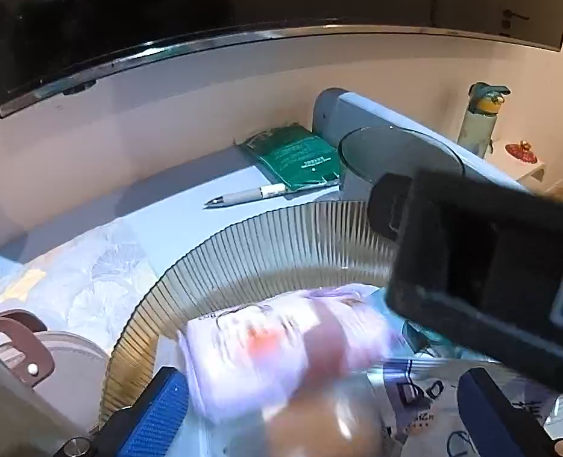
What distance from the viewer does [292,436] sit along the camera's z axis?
12.4 centimetres

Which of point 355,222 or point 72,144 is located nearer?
point 355,222

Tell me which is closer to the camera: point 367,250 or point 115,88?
point 367,250

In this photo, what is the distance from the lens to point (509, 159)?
828 mm

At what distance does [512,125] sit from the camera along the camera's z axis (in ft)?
2.933

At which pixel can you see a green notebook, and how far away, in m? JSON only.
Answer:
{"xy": [293, 156], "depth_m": 0.415}

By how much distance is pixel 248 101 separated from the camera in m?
0.438

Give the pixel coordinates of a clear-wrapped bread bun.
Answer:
(323, 444)

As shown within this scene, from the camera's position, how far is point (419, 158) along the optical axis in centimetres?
32.9

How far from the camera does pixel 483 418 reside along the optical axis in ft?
0.247

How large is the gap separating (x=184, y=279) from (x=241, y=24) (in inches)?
7.93

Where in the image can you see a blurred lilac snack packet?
(262, 354)

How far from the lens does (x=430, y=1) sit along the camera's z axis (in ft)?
1.155

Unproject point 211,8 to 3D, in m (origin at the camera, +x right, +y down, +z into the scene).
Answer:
(-0.056, -0.169, 0.245)

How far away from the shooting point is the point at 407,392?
0.429 ft

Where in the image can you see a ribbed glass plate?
(262, 239)

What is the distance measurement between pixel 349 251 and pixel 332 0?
0.755 feet

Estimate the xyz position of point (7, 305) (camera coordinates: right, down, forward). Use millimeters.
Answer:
(-247, 59, 261)

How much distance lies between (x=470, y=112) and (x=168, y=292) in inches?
24.96

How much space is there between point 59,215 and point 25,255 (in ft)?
0.209

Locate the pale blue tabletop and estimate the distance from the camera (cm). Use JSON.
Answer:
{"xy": [178, 204], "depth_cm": 37.4}

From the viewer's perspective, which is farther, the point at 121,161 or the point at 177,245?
the point at 121,161
